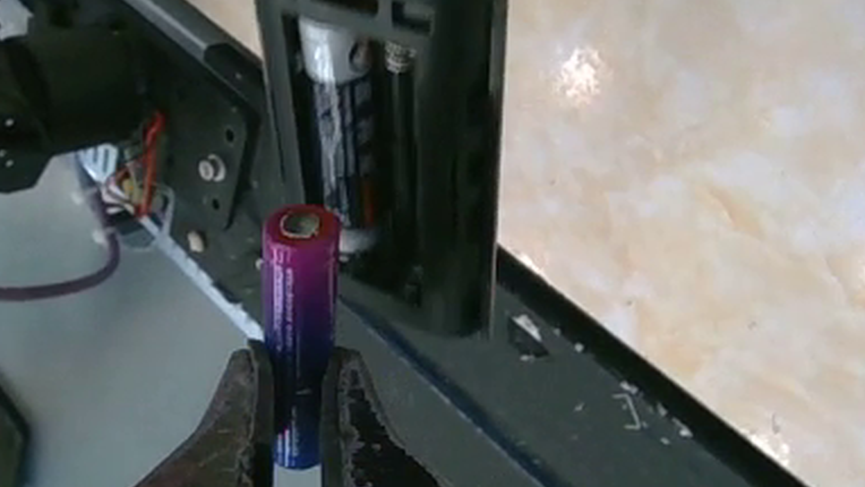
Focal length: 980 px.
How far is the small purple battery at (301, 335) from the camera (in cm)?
13.2
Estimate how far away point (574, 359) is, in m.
0.36
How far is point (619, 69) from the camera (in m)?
0.32
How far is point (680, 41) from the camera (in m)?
0.30
